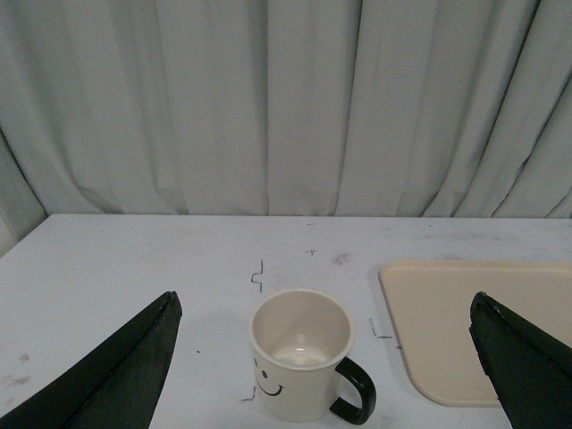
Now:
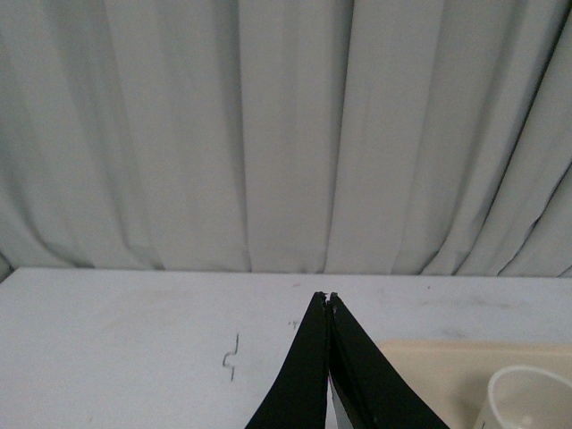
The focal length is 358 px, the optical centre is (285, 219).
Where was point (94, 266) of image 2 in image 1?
[122, 212]
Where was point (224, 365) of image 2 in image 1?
[253, 281]
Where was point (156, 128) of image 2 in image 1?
[191, 70]
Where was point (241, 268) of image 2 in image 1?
[259, 212]
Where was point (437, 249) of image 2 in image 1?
[437, 191]
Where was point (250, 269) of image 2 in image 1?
[267, 212]
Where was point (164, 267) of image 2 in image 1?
[188, 212]
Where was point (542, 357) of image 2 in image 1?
[528, 273]
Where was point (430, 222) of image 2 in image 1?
[431, 163]
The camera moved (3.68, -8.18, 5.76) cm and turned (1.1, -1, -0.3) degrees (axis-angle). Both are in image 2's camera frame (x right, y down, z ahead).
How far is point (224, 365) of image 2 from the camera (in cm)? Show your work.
Same point in image 1: (253, 281)
Lens distortion: small
Without the rotation = (253, 281) rotated by (-1.1, 1, 0.3) degrees = (259, 288)
Shift in y = 288 - 365 = -77 px
Pixels from centre = 288 - 219 = 69 px
Depth = (focal length * move down - pixels from centre * move ahead) / shift = (358 * (-8.18) - 69 * 5.76) / (-77) = (-2928.44 - 397.44) / (-77) = -3325.88 / (-77) = 43.2 cm
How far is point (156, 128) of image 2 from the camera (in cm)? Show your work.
Same point in image 1: (191, 70)
Lens distortion: small
Without the rotation = (191, 70) rotated by (-1.1, 1, 0.3) degrees = (199, 78)
Shift in y = 78 - 128 = -50 px
Pixels from centre = 78 - 219 = -141 px
Depth = (focal length * move down - pixels from centre * move ahead) / shift = (358 * (-8.18) - (-141) * 5.76) / (-50) = (-2928.44 - (-812.16)) / (-50) = -2116.28 / (-50) = 42.3 cm
